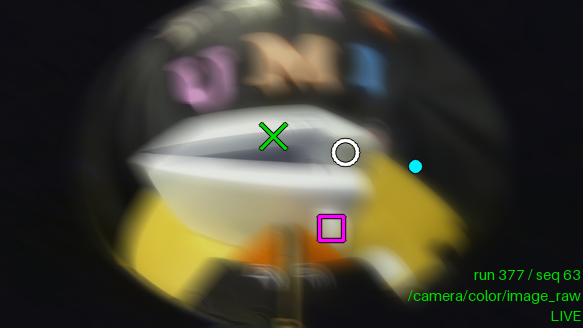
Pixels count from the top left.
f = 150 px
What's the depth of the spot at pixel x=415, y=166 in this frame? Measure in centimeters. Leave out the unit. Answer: 73.2
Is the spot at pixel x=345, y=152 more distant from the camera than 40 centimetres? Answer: no
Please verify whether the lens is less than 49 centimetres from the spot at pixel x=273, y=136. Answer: yes
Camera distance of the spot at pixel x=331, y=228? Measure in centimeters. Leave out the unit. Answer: 12.7
